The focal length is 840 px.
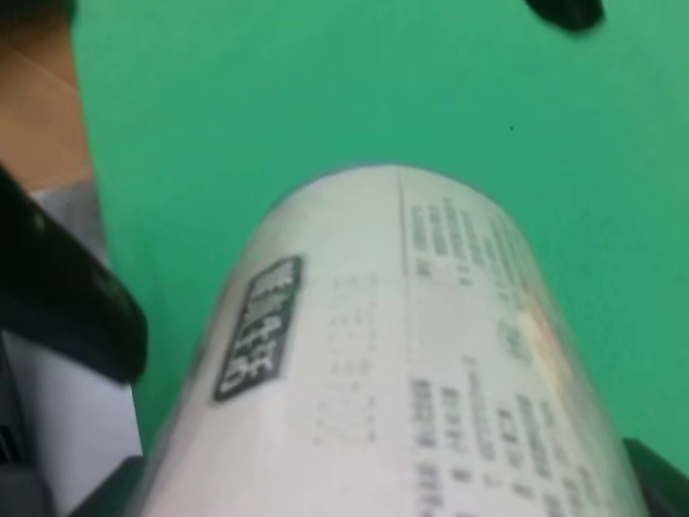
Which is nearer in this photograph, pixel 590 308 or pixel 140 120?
pixel 590 308

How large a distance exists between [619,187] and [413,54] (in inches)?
4.23

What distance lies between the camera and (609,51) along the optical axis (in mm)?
355

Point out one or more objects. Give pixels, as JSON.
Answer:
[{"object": "can", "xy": [394, 407]}]

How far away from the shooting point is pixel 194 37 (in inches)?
15.88

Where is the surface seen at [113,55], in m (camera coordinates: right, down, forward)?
(-0.112, -0.099, 0.413)

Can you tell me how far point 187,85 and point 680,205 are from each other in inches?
8.95

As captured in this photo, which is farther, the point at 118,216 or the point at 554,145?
the point at 118,216

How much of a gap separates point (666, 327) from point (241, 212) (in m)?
0.191

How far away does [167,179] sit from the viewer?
399 mm

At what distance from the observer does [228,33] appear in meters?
0.399

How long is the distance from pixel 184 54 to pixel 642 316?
0.787 feet

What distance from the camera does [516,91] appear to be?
0.363 metres

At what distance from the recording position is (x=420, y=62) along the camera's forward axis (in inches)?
14.76

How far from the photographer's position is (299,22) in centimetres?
39.1

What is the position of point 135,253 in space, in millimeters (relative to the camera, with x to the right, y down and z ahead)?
(-99, -2, 399)

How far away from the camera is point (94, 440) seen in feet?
1.805
